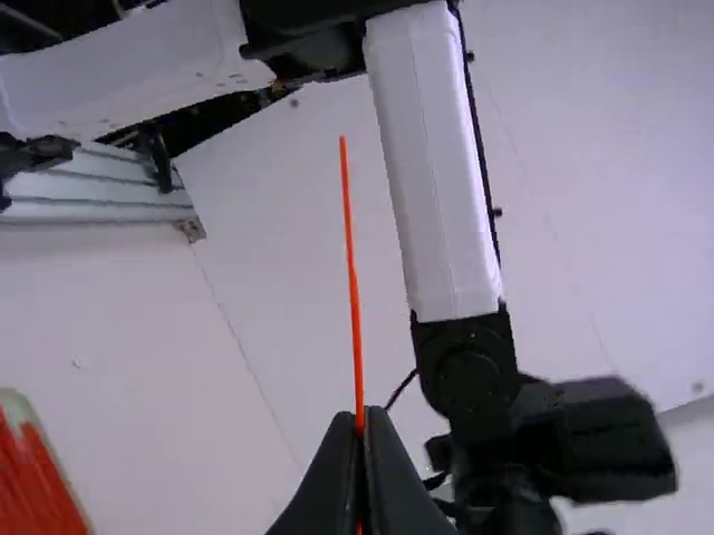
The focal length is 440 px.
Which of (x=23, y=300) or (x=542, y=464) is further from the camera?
(x=23, y=300)

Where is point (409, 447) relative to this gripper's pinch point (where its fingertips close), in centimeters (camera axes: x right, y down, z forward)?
(9.6, 29.3, 72.3)

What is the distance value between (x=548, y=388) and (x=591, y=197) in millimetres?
549

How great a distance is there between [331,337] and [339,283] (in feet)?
0.334

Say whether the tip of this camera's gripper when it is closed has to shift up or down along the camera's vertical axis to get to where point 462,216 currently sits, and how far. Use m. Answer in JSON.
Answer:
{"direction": "up", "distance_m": 0.066}

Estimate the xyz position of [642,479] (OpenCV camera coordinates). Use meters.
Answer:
(0.160, 0.117, 0.244)

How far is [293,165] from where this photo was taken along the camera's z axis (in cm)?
78.5

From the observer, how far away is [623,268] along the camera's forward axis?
723 millimetres

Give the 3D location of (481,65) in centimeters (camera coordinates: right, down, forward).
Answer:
(20.3, -34.3, 71.8)

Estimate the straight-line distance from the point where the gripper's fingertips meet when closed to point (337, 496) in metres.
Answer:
0.035

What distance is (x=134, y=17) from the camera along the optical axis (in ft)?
0.906

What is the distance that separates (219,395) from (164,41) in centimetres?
57.0

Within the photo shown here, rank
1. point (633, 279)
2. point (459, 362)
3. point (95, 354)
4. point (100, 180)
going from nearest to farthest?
point (459, 362), point (95, 354), point (100, 180), point (633, 279)

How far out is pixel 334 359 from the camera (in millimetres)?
818

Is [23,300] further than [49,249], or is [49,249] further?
[49,249]

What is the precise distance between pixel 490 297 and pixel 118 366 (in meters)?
0.495

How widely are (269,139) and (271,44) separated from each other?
0.542 meters

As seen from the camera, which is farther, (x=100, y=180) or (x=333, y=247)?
(x=333, y=247)

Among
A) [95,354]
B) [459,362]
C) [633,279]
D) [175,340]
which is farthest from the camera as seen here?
[633,279]

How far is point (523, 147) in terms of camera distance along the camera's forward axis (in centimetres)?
72.4

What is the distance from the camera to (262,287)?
2.695ft

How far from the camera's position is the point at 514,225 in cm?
74.1

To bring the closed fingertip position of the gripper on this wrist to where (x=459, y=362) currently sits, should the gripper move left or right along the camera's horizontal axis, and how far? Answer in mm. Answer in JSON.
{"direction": "right", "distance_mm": 56}

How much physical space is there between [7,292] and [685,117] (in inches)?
37.43

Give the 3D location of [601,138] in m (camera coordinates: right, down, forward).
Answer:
(0.395, -0.218, 0.704)

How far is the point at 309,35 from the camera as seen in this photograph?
0.259 metres

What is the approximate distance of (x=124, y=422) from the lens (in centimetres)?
52.1
